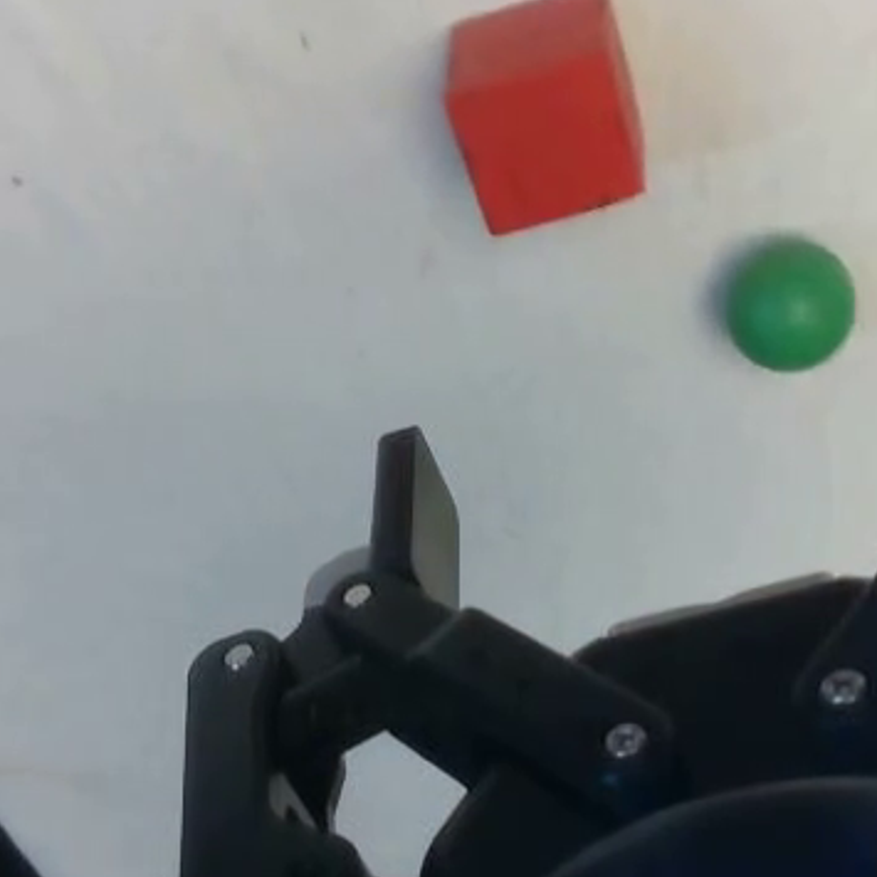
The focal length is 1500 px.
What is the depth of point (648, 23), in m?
0.465
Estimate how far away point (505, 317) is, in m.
0.538
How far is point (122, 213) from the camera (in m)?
0.517
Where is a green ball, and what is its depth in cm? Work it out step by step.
Position in the image: (789, 300)
Edges: (738, 350), (834, 254)
Size in the image = √((834 - 738)² + (350 - 254)²) = 136 px
Actual size ≈ 4.3 cm
Depth = focal length · actual size / size in the image = 1500 · 4.3 / 136 = 47.4 cm
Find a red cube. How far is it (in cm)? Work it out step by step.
Position in the image: (547, 137)
Edges: (456, 136), (631, 84)
Size in the image = √((631 - 456)² + (136 - 84)²) = 183 px
Actual size ≈ 5.3 cm
Depth = focal length · actual size / size in the image = 1500 · 5.3 / 183 = 43.4 cm
